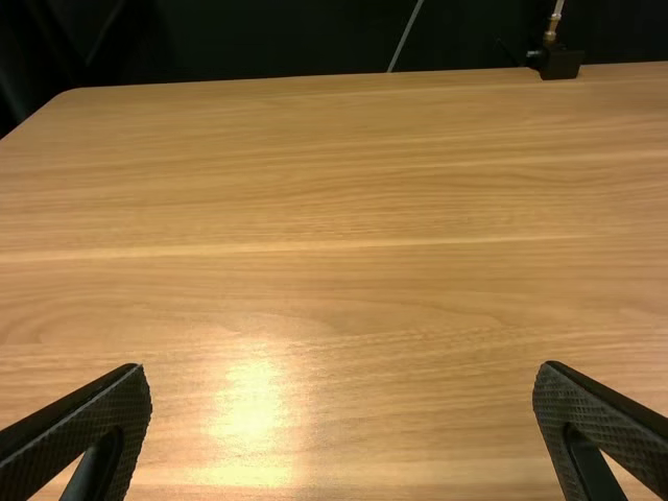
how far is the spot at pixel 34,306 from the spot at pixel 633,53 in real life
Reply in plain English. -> Roughly 800 mm.
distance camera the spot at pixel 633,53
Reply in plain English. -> It's about 604 mm away.
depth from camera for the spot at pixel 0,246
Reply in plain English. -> I'd estimate 330 mm.
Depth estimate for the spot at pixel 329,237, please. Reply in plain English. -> I'd say 320 mm.
